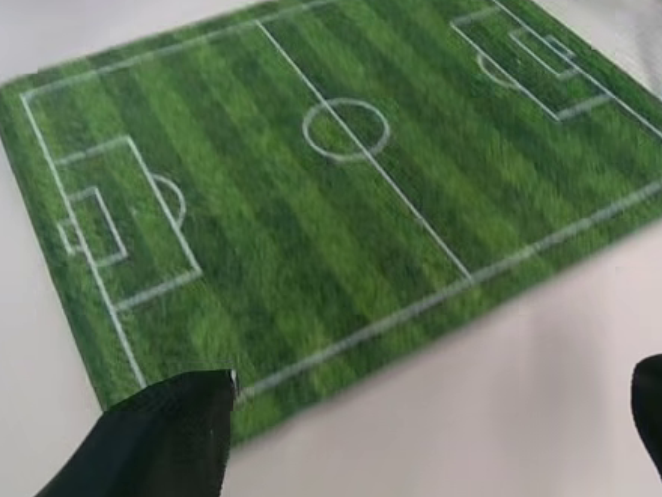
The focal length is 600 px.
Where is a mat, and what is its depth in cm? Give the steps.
Position in the image: (334, 173)
Endpoints: (56, 287), (630, 76)
Apparent span = √((630 - 56)² + (287 - 76)²) = 612 px
Real span ≈ 22.2 cm
Depth = focal length × real span / apparent span = 600 × 22.2 / 612 = 21.8 cm
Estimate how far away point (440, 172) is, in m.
0.21
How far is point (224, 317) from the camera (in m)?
0.17
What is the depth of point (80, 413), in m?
0.16
